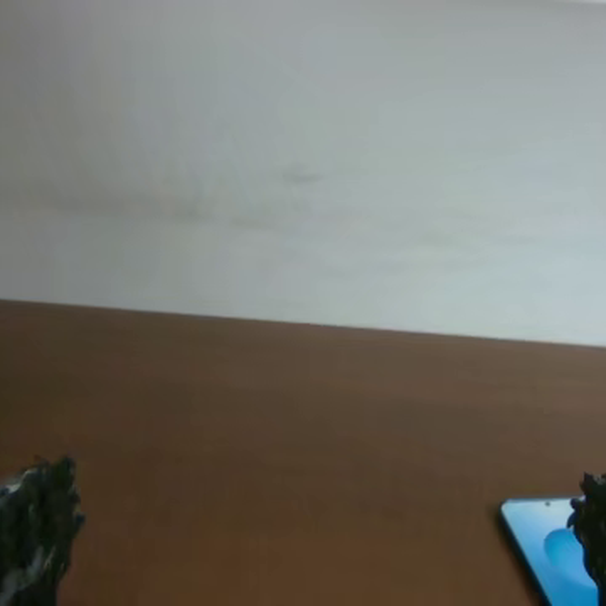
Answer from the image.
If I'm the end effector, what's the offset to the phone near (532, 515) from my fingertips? right by 13 cm, then down by 22 cm, then forward by 20 cm
